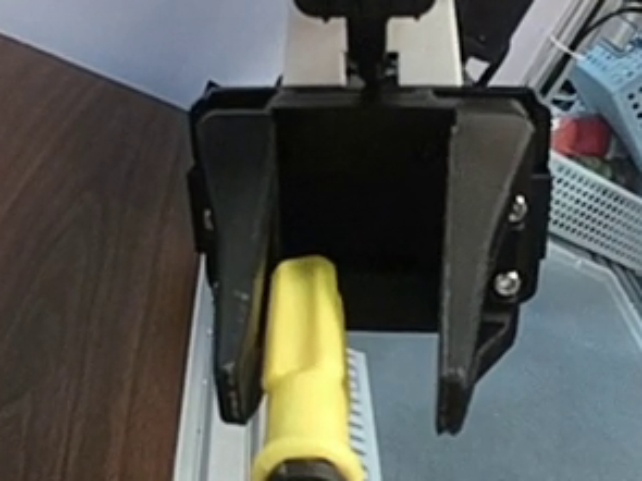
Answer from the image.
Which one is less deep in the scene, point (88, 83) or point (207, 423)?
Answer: Of point (88, 83) and point (207, 423), the lower depth value goes to point (207, 423).
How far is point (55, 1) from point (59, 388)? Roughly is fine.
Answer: The distance from point (55, 1) to point (59, 388) is 46 cm.
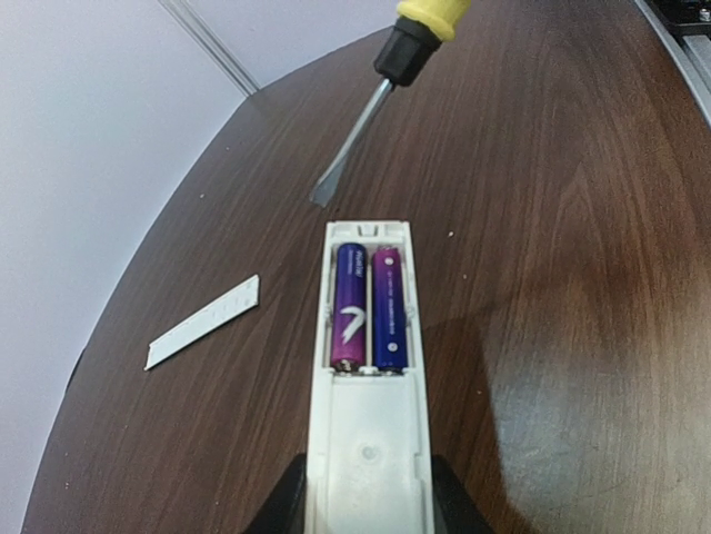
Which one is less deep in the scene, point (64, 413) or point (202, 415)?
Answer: Of point (64, 413) and point (202, 415), the lower depth value goes to point (202, 415).
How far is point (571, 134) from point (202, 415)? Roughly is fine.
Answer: The distance from point (571, 134) to point (202, 415) is 30 cm.
